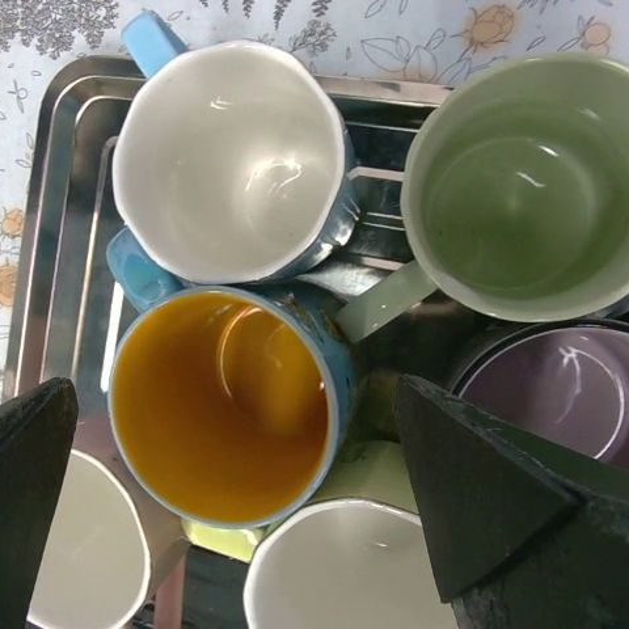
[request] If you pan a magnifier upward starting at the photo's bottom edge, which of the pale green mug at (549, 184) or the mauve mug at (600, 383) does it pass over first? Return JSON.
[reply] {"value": "the mauve mug"}
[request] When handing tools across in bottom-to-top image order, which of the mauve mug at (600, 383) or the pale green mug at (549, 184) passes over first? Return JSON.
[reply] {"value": "the mauve mug"}
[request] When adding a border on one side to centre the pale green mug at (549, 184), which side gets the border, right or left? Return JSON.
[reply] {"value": "right"}
